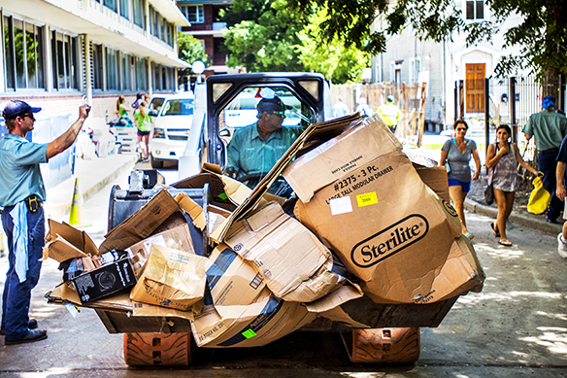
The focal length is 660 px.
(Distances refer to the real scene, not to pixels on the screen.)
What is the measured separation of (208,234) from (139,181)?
1.36 meters

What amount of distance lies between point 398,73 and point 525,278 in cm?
3185

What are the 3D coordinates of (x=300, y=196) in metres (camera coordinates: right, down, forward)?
(0.10, 0.04, 3.82)

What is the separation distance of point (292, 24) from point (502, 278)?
3486cm

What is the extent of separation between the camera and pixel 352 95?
37.3m

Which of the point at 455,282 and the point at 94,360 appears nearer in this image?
the point at 455,282

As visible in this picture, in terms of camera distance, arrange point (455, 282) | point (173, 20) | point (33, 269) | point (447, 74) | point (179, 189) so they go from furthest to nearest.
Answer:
point (173, 20)
point (447, 74)
point (33, 269)
point (179, 189)
point (455, 282)

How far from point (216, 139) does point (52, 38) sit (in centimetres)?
1533

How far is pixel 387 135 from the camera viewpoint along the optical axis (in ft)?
12.9

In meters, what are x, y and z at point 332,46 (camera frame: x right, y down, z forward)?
(2.79, -8.12, 37.22)

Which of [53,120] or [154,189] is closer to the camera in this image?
[154,189]

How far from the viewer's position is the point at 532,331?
561 cm

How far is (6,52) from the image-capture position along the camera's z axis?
52.2ft

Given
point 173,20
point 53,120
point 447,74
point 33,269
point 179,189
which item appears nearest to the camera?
point 179,189

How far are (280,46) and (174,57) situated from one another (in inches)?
316

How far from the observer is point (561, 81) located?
38.8 ft

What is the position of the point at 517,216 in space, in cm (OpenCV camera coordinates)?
(385, 45, 1076)

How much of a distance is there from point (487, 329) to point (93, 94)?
21552 millimetres

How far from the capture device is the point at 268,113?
21.6 ft

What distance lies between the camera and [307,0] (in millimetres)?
11309

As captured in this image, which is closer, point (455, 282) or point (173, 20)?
point (455, 282)

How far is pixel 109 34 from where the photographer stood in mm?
23680

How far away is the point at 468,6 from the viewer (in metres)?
28.9
